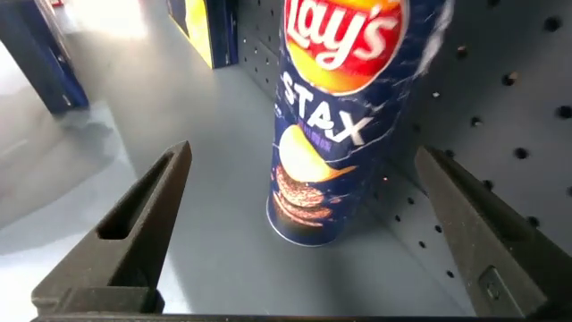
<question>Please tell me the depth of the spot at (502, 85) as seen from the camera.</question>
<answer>~15 cm.</answer>
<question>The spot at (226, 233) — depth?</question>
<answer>~24 cm.</answer>
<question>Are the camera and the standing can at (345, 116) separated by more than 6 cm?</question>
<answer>Yep.</answer>
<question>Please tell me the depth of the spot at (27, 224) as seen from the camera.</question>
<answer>~23 cm.</answer>
